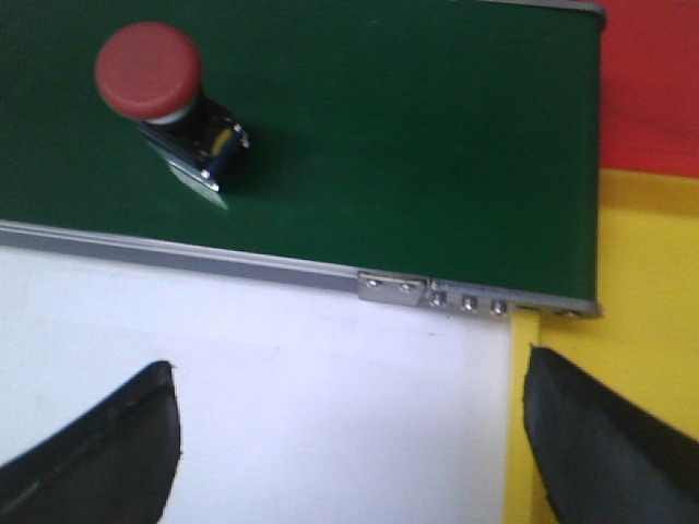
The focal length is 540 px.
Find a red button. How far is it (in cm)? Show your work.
Location: (149, 64)
Edges: (95, 70), (200, 70)
Apparent size = 200 - 95 = 105 px
Real size ≈ 3.7 cm
Depth = focal length · real size / apparent size = 540 · 3.7 / 105 = 19.0 cm
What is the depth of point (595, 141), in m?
0.26
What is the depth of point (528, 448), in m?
0.27
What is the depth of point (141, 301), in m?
0.32
